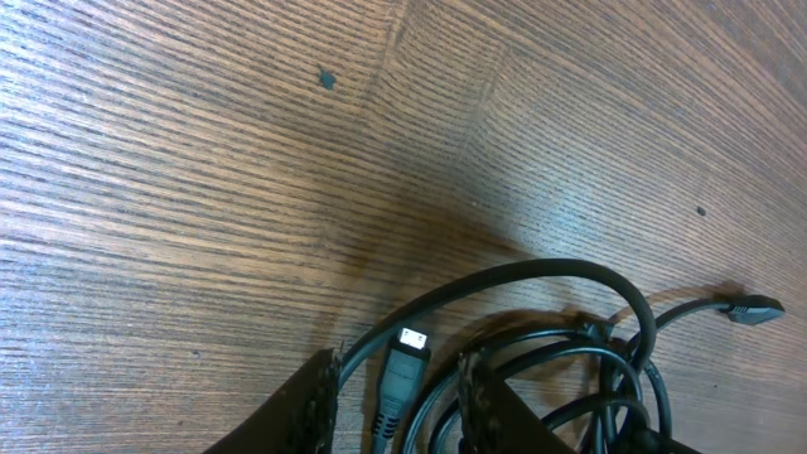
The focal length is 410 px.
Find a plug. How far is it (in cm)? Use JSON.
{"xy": [407, 358], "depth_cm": 14.1}
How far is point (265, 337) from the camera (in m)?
0.128
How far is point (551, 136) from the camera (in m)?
0.151
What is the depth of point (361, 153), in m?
0.124
